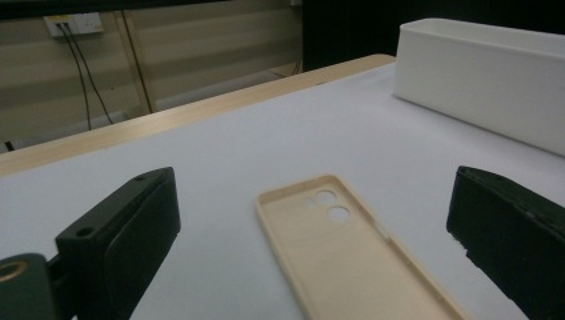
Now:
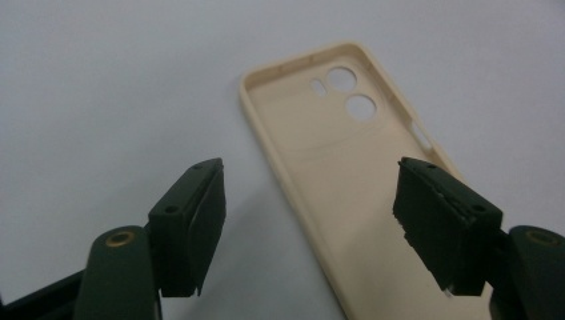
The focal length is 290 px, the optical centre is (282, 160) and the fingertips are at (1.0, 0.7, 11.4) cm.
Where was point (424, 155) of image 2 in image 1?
[385, 243]
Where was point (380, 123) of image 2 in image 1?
[352, 223]
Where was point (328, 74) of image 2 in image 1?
[316, 194]
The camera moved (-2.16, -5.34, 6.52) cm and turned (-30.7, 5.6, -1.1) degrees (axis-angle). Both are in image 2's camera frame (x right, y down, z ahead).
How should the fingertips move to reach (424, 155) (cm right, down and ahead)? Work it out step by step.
In image 1: (385, 243)
Lens distortion: small
Corrected for the turn = (385, 243) rotated by (30.7, -5.6, 1.1) degrees = (353, 85)
Disparity in x = 353 - 424 = -71 px
Pixels from centre = 353 - 282 = 71 px
Depth = (focal length × move right - pixels from centre × move ahead) / disparity = (290 × (-2.16) - 71 × 6.52) / (-71) = (-626.4 - 462.92) / (-71) = -1089.32 / (-71) = 15.3 cm
Right of the camera = (x - centre x) × depth / focal length = (424 - 282) × 15.3 / 290 = 7.5 cm
Down from the camera = (y - centre y) × depth / focal length = (155 - 160) × 15.3 / 290 = -0.3 cm
Offset = (right, down, depth) - fingertips = (7.5, -0.3, 15.3) - (1.0, 0.7, 11.4) = (6.5, -1.0, 3.9) cm
Would the fingertips close on that exact spot? no
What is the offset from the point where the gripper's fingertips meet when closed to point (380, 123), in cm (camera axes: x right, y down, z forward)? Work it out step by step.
In image 1: (352, 223)
Lens distortion: small
Corrected for the turn = (352, 223) rotated by (30.7, -5.6, 1.1) degrees = (324, 65)
Disparity in y = 65 - 123 = -58 px
Pixels from centre = 65 - 160 = -95 px
Depth = (focal length × move down - pixels from centre × move ahead) / disparity = (290 × (-5.34) - (-95) × 6.52) / (-58) = (-1548.6 - (-619.4)) / (-58) = -929.2 / (-58) = 16.0 cm
Right of the camera = (x - centre x) × depth / focal length = (380 - 282) × 16.0 / 290 = 5.4 cm
Down from the camera = (y - centre y) × depth / focal length = (123 - 160) × 16.0 / 290 = -2.0 cm
Offset = (right, down, depth) - fingertips = (5.4, -2.0, 16.0) - (1.0, 0.7, 11.4) = (4.4, -2.7, 4.6) cm
Would the fingertips close on that exact spot? no
